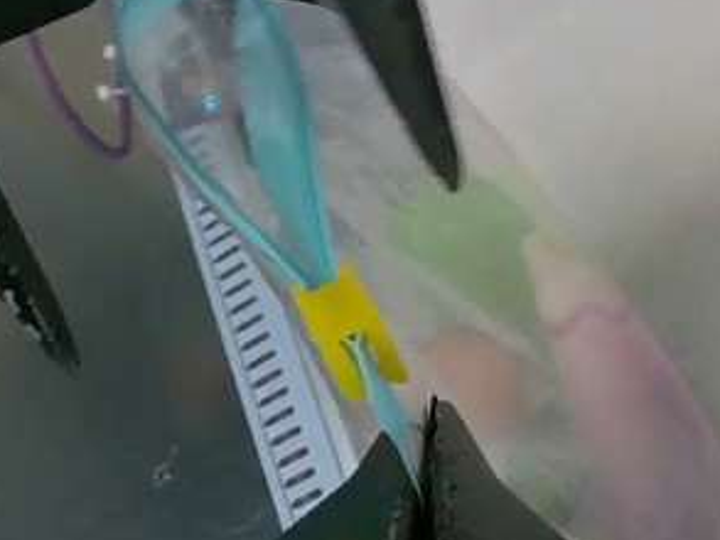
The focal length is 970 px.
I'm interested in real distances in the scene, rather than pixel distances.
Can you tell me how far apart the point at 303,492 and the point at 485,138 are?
192mm

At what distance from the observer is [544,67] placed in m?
0.467

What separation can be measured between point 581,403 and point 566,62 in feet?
0.549

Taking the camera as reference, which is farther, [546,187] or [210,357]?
[210,357]

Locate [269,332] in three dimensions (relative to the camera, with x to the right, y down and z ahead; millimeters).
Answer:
(-46, 32, 496)

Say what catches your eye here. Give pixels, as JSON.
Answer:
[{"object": "zipper", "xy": [224, 74]}, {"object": "yellow slider", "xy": [347, 335]}]

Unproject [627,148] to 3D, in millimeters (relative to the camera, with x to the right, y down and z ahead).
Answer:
(122, -55, 434)

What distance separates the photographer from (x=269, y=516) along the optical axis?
0.465 m

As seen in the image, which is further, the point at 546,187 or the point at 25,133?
the point at 25,133

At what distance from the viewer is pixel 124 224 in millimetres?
568

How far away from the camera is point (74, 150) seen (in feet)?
1.989

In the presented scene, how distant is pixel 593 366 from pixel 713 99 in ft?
0.431

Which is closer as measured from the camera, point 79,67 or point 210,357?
point 210,357

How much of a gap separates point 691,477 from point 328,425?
174mm

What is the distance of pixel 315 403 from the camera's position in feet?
1.546

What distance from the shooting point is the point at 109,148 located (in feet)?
1.945

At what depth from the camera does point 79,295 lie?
0.567m

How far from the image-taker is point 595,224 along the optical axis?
43.1 cm
